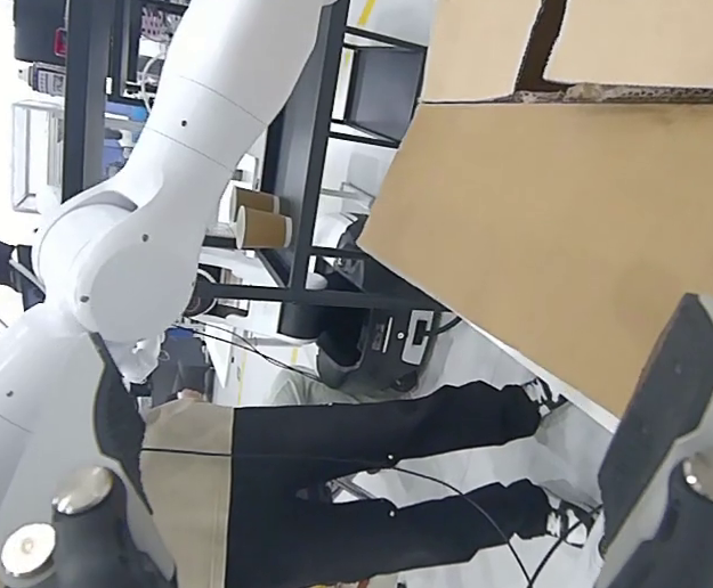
**Question:** Tell me by how much pixel (410, 101) is farther from the camera than pixel (581, 463). Use meters. Number only.
**Answer:** 0.76

**Question:** Tell me by how much pixel (315, 317) is farther from the camera than pixel (648, 310). Use meters. Number only.
**Answer:** 1.47

**Question:** Tell me by how much pixel (510, 70) is farther from the camera than pixel (666, 146). Use meters. Number only.
**Answer:** 0.11

**Question:** Along the viewing direction, how far away is pixel (369, 585)? Use meters. Number only.
**Answer:** 1.33

